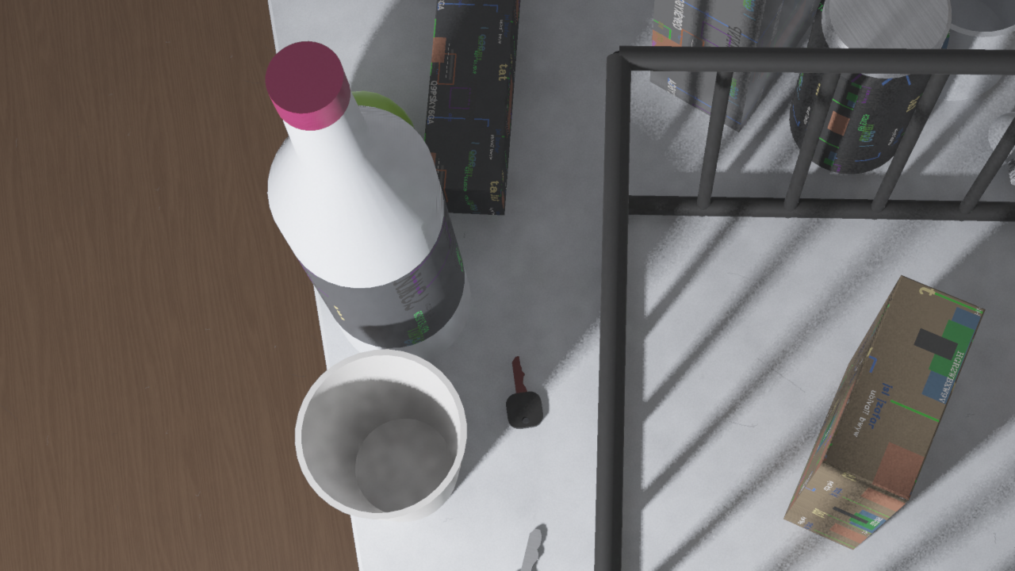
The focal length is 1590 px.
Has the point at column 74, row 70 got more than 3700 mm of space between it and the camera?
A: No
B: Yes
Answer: A
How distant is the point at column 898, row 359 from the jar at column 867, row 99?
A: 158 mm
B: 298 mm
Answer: A
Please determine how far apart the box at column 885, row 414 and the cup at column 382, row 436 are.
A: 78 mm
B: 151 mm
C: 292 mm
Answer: C
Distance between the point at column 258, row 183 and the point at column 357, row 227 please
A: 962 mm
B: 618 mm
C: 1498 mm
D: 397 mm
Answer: A
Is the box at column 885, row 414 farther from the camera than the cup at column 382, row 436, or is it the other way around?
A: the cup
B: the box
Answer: A
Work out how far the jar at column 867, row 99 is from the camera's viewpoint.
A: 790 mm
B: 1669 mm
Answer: A
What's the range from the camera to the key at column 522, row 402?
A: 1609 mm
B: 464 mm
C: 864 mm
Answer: C
